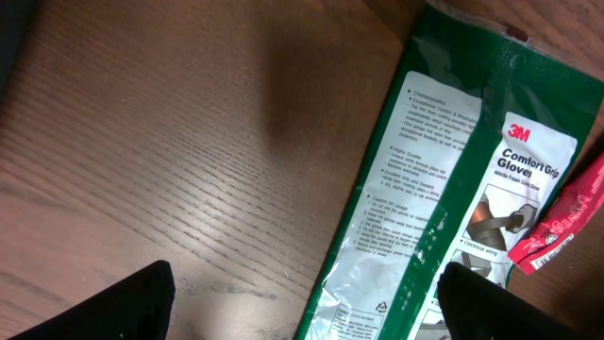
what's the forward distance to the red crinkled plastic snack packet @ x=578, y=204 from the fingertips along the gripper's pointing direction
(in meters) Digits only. 0.100
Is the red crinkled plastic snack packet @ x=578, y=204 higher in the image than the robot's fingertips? yes
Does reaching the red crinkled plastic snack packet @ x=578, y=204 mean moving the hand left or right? right
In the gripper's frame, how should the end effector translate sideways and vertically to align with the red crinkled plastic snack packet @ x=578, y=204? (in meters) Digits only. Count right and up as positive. (0.182, -0.037)
